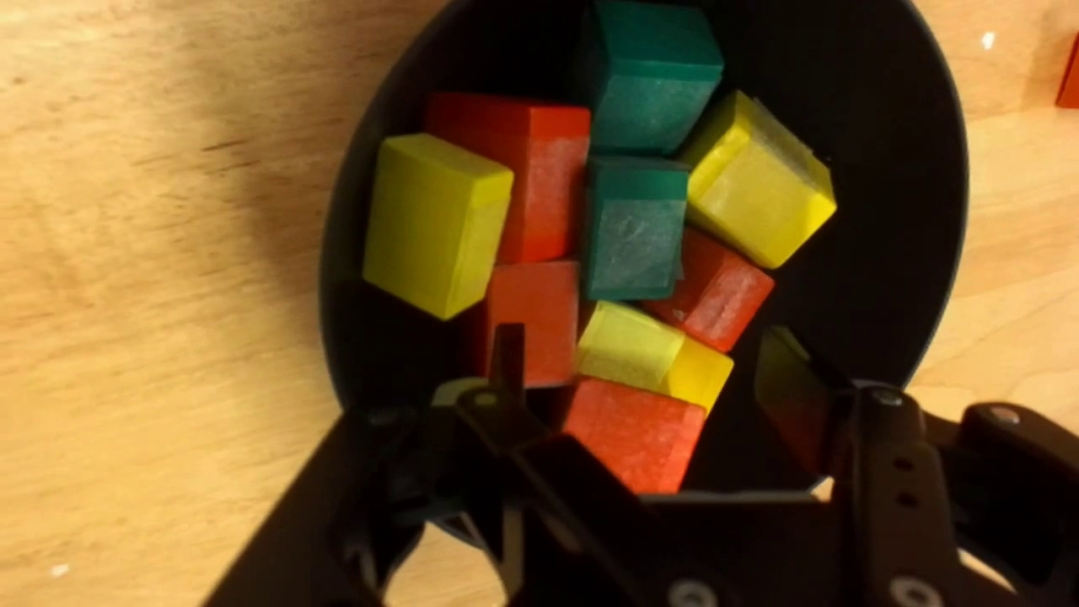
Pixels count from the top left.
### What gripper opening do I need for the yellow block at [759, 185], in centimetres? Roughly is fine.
4 centimetres.

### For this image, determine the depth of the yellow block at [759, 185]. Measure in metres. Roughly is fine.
0.18 metres.

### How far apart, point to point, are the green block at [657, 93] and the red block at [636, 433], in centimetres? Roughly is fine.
10 centimetres.

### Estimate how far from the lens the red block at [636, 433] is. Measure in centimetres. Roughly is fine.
19 centimetres.

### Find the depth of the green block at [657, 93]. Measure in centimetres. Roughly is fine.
17 centimetres.

